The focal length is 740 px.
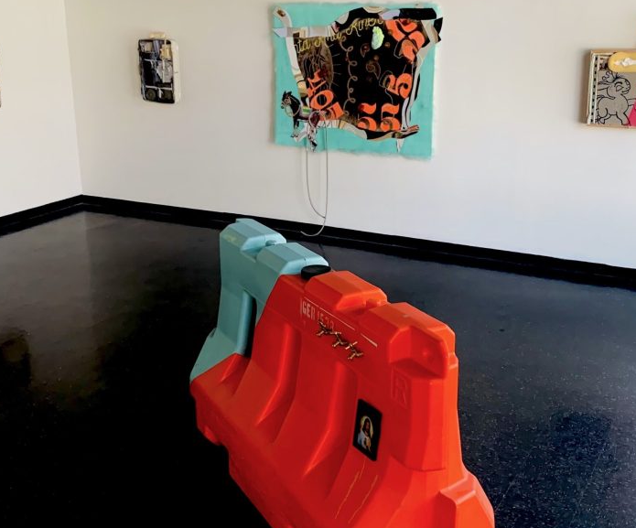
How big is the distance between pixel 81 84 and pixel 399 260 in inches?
124

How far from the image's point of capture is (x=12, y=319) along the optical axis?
12.8 feet

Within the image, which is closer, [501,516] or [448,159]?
[501,516]

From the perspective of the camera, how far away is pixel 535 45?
14.8 feet

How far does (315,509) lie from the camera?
2.03 meters

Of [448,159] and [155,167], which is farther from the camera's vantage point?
[155,167]

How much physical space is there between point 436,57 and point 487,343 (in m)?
2.06

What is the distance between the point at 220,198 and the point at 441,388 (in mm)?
4220

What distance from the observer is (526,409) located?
10.1ft

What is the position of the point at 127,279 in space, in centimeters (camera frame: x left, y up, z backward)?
(119, -10, -455)

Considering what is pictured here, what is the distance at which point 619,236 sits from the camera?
180 inches

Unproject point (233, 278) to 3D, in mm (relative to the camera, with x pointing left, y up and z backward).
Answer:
(326, -57, -2850)

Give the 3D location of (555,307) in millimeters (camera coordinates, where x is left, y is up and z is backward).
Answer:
(-1316, -244, -4181)

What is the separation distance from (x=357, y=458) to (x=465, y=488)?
0.29 metres

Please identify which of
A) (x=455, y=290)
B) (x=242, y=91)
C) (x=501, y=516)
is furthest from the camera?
(x=242, y=91)

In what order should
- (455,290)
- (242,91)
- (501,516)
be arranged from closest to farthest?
(501,516)
(455,290)
(242,91)

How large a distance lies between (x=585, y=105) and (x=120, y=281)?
9.85ft

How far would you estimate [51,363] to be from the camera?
3.39 metres

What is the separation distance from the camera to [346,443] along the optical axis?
2.15 metres

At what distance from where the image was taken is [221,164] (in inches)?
226

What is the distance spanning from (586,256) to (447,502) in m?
3.17

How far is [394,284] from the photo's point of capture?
4.53m
